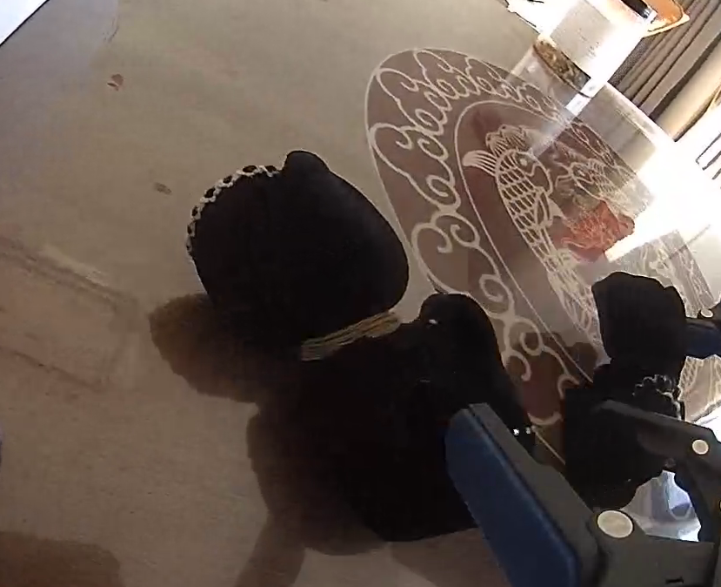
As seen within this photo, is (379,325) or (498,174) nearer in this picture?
(379,325)

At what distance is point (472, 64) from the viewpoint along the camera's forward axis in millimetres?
354

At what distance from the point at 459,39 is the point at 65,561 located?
40.1 centimetres

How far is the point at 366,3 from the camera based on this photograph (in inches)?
12.79

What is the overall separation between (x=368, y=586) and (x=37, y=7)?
244 mm

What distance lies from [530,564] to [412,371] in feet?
0.211

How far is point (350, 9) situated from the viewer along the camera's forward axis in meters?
0.307

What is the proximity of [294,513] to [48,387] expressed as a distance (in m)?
0.069

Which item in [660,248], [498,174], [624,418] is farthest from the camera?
[660,248]

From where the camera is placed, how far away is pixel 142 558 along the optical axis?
104mm

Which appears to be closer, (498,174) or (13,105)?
(13,105)

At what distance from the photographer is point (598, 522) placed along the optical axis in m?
0.077

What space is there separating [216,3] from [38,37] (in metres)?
0.102

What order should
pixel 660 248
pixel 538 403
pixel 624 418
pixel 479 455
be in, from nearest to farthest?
pixel 479 455, pixel 624 418, pixel 538 403, pixel 660 248

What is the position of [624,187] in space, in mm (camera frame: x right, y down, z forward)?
(218, -77, 389)

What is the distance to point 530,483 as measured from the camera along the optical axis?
0.293ft

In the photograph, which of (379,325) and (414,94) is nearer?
(379,325)

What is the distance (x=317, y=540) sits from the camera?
12.9cm

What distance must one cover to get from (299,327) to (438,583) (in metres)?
0.086

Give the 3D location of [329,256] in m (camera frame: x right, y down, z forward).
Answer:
(-0.008, -0.009, 0.135)

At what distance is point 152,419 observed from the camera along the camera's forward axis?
0.122 meters

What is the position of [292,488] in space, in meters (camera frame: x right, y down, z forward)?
(-0.016, 0.051, 0.133)

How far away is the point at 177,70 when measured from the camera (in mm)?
192
